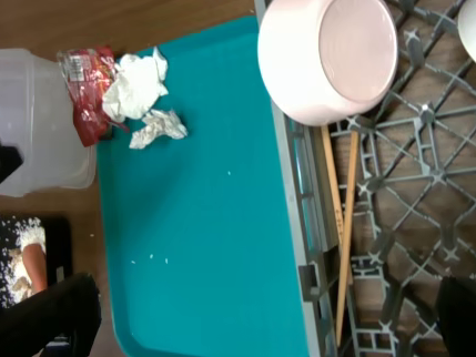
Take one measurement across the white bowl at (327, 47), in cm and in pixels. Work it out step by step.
Actual size ≈ 10.8 cm
Opposite edges: (258, 58), (396, 45)
Apparent size = √((396 - 258)² + (58 - 45)²) = 139 px
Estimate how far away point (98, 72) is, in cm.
47.7
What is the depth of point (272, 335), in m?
0.40
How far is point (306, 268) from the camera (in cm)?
28.7
